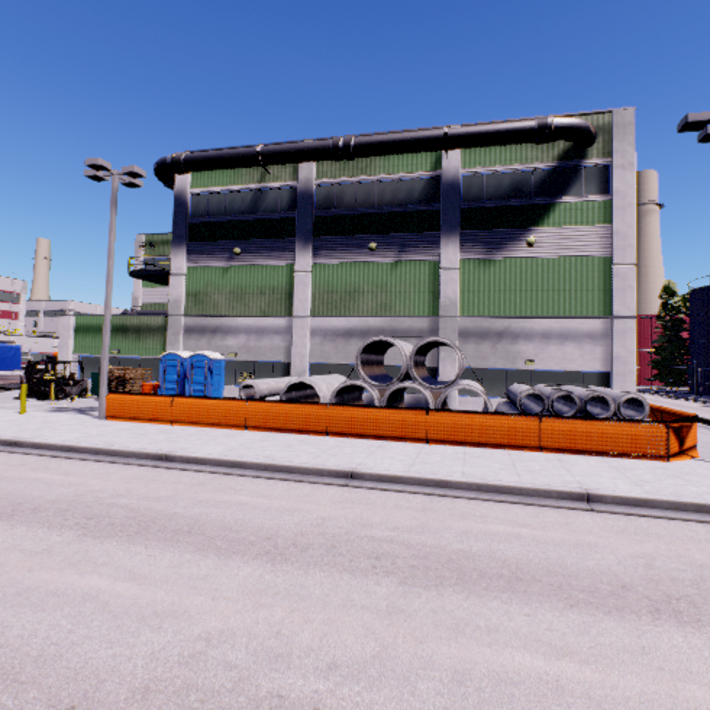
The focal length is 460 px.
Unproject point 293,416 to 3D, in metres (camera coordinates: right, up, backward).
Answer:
(-2.11, -2.08, -15.95)

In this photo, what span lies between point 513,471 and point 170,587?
8.32 meters

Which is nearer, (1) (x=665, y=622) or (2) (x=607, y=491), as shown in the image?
(1) (x=665, y=622)

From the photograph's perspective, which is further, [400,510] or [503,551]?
[400,510]

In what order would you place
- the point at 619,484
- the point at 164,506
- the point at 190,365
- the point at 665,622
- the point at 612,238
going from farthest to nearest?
the point at 190,365
the point at 612,238
the point at 619,484
the point at 164,506
the point at 665,622

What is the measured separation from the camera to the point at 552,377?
74.6 ft

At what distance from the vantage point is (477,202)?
23600 mm

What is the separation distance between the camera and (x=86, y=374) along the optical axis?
29357 mm

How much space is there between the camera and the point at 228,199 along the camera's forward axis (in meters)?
27.2

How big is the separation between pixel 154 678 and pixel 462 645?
115 inches

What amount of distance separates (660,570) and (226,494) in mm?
7528

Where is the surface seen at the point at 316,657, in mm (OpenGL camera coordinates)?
(-368, -2867, -4539)

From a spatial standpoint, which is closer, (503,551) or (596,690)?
(596,690)

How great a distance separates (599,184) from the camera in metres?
22.4

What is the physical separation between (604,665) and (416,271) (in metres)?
21.1

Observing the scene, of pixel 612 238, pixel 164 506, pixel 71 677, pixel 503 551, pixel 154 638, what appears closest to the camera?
pixel 71 677

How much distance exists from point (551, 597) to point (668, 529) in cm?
411

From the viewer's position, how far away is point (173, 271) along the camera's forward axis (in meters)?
27.6

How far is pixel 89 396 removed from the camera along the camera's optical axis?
90.1 ft

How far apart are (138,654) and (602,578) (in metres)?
5.72

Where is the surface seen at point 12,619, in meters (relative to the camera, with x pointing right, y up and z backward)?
(-3.62, -2.78, -4.96)

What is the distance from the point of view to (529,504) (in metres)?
9.62

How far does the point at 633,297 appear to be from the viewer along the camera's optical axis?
21.7 m
